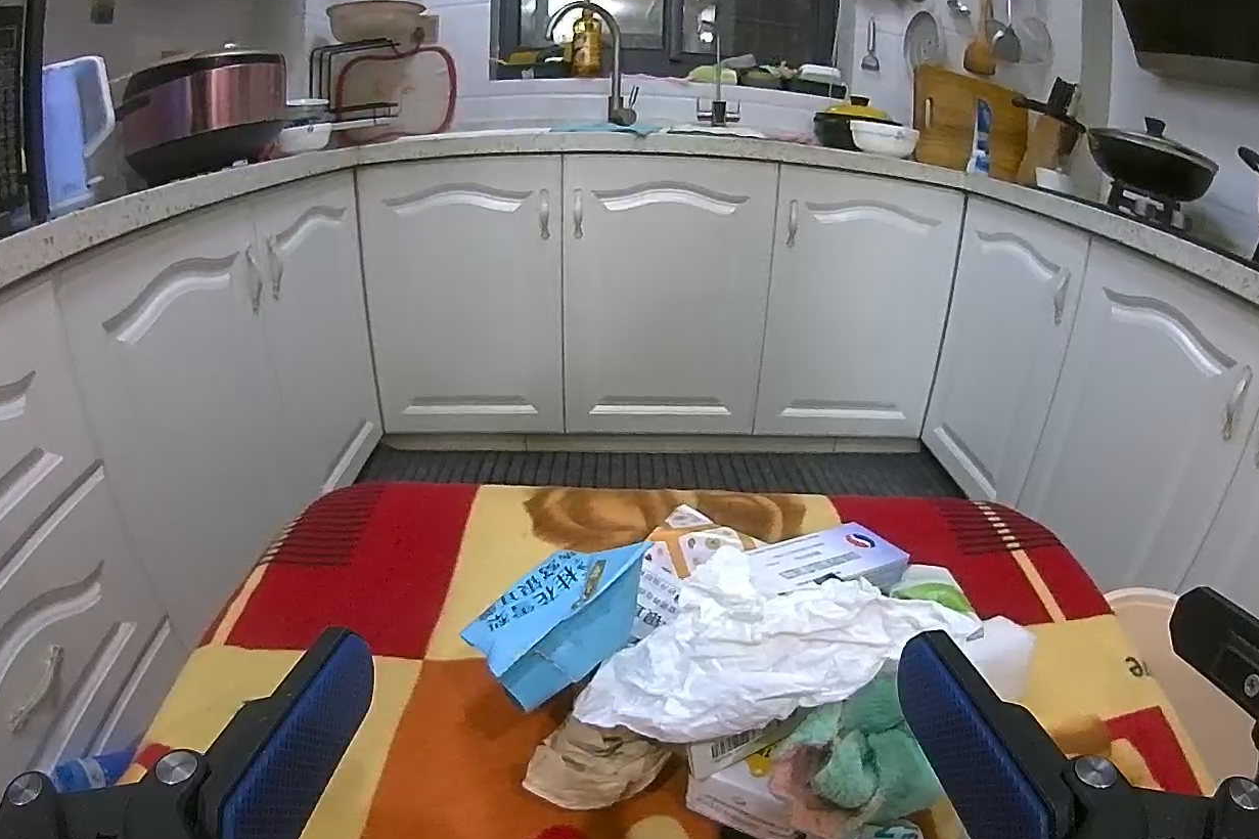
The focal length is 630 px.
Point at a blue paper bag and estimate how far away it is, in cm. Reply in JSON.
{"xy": [558, 621], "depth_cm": 21.6}
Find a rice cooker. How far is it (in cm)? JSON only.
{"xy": [206, 115], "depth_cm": 74.2}
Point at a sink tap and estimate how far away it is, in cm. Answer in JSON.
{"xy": [615, 63], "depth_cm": 145.4}
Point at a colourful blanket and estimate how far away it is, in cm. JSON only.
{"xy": [461, 821], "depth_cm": 23.2}
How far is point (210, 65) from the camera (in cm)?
69.9
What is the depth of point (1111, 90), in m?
1.139
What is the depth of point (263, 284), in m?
0.837
